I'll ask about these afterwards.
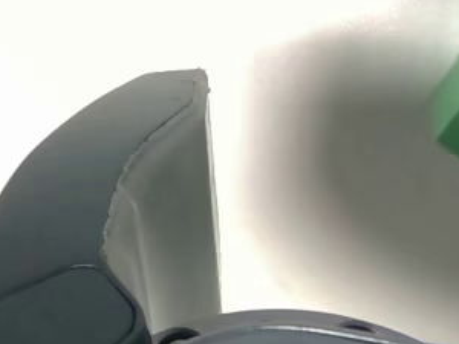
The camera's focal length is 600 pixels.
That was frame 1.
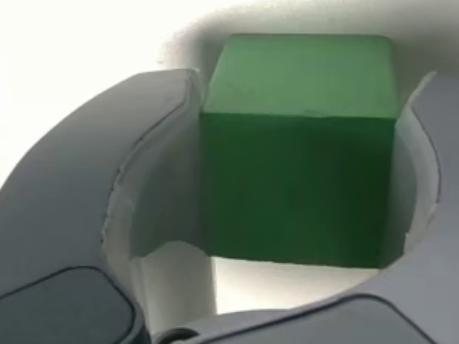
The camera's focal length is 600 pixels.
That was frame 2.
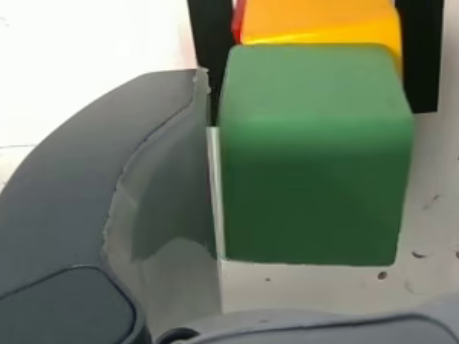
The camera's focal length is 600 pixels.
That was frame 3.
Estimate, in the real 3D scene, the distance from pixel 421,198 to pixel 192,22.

That's roughly 131 mm.

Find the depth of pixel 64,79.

Somewhere near 254 mm.

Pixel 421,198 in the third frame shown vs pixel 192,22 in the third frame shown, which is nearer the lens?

The nearer one is pixel 192,22 in the third frame shown.

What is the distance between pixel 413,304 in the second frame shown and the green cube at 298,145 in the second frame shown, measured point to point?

Just about 55 mm.

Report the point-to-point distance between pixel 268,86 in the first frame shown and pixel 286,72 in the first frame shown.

My estimate is 9 mm.

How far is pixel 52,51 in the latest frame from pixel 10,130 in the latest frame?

I get 48 mm.

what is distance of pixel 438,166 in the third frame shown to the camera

It's 265 mm away.

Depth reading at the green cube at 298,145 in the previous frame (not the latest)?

Its depth is about 117 mm.

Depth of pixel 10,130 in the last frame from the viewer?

I'd estimate 272 mm.

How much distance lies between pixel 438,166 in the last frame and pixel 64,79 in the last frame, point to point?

167 mm

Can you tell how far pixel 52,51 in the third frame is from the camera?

247 mm, roughly.

